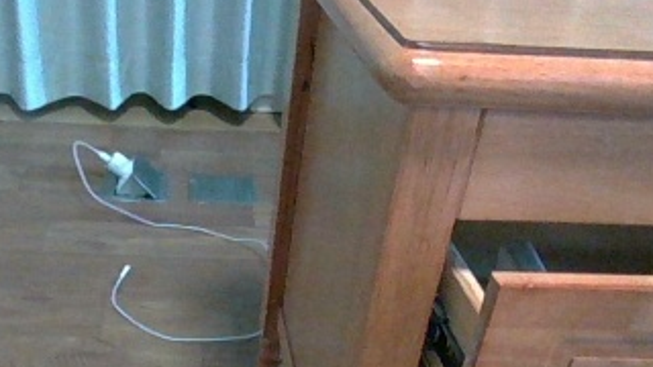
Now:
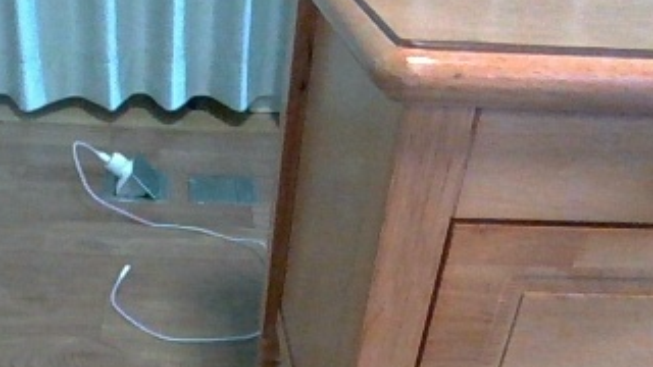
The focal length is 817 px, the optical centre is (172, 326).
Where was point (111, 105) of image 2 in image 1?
[111, 104]
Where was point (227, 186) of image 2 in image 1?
[228, 186]
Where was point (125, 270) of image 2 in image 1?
[126, 269]
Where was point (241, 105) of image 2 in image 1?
[242, 104]
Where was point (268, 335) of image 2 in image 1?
[269, 334]
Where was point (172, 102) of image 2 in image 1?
[172, 102]
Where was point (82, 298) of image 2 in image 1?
[83, 298]
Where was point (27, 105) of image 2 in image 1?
[28, 104]
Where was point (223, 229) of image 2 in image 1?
[224, 229]
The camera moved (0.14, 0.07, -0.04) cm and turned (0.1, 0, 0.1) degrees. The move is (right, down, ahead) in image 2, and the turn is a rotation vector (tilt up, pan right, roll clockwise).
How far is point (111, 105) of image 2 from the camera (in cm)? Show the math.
Same point in image 1: (111, 104)
Lens distortion: small
Corrected for the turn = (111, 104) rotated by (-0.1, 0, -0.1) degrees = (111, 106)
Disparity in y = 106 − 105 = 1 px, too small to triangulate
Estimated depth ≈ 170.3 cm
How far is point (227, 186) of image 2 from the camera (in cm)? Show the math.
Same point in image 1: (228, 186)
Lens distortion: small
Corrected for the turn = (228, 186) rotated by (-0.1, 0, -0.1) degrees = (228, 187)
Disparity in x = 228 − 227 = 1 px, too small to triangulate
Estimated depth ≈ 146.6 cm
